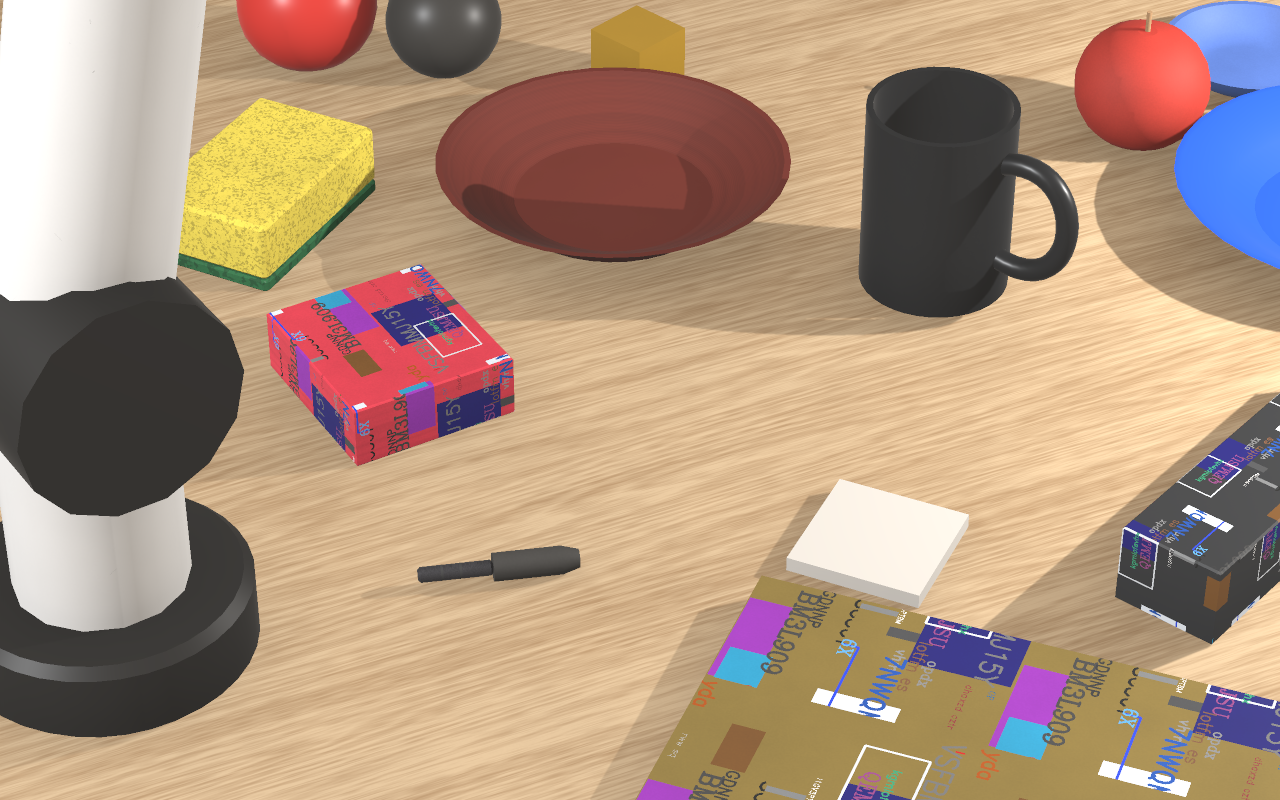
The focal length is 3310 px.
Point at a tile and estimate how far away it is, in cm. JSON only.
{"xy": [878, 543], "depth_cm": 132.6}
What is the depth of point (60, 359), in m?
1.140
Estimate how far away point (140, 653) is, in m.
1.229
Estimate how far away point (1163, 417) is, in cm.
140.5
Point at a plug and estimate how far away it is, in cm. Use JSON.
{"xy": [508, 565], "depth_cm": 131.0}
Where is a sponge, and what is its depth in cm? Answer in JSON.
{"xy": [271, 191], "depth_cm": 148.4}
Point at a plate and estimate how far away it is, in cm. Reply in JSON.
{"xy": [613, 163], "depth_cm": 155.9}
